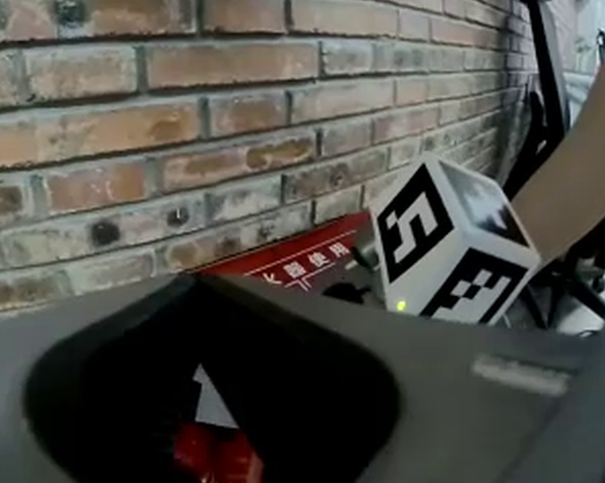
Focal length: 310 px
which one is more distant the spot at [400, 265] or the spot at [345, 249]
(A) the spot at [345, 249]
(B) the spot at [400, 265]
A
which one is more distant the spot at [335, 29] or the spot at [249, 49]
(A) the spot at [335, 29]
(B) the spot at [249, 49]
A
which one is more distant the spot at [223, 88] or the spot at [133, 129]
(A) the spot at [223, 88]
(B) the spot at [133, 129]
A
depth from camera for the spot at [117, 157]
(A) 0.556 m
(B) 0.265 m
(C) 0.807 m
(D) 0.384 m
B
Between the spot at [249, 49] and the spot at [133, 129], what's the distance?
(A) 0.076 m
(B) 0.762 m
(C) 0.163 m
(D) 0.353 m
C
